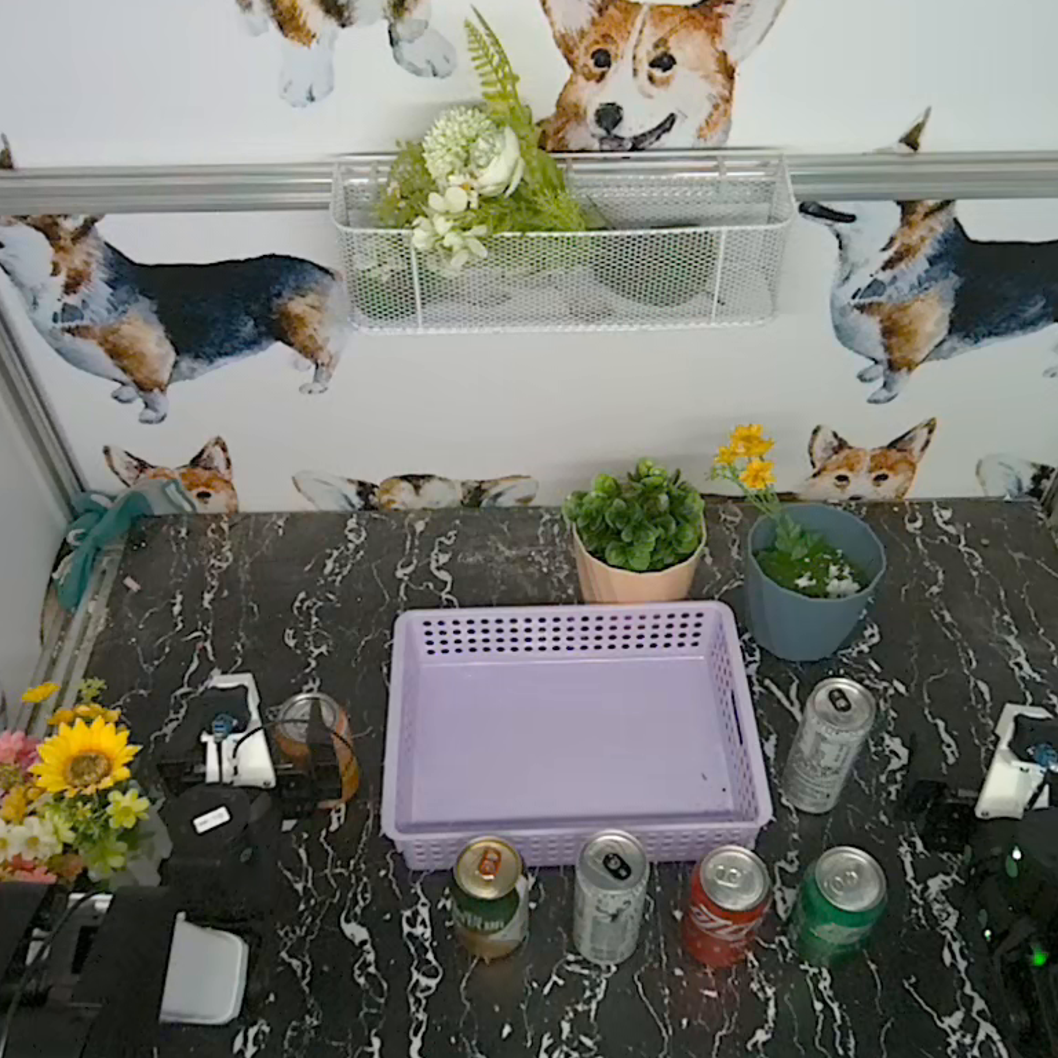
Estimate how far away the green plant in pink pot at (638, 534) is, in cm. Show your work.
Real span: about 13.8 cm
Edge pixels: (572, 549), (704, 520)
Span in pixels = sqrt((704 - 572)^2 + (549 - 520)^2) = 135 px
Focal length: about 1030 px
Distance = focal length * real span / span in pixels = 1030 * 13.8 / 135 = 105.3 cm
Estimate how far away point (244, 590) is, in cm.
117.2
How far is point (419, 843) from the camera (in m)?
0.90
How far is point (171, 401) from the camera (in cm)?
114.7
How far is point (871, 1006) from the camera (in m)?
0.87
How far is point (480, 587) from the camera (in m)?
1.17
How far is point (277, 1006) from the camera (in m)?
0.87
